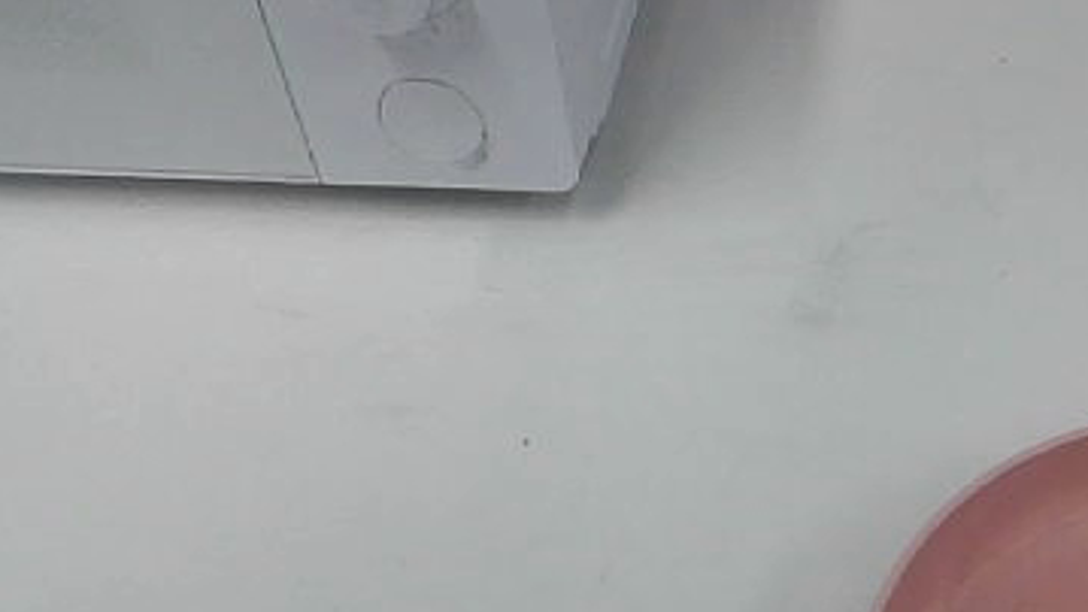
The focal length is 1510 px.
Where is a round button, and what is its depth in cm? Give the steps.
Position in the image: (428, 116)
Endpoints: (380, 124), (483, 124)
Size in pixels = 483 - 380 = 103 px
True size ~ 3.5 cm
Depth = focal length * true size / size in pixels = 1510 * 3.5 / 103 = 51.3 cm
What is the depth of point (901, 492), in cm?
45.4
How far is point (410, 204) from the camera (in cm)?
55.3
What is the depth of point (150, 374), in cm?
50.0
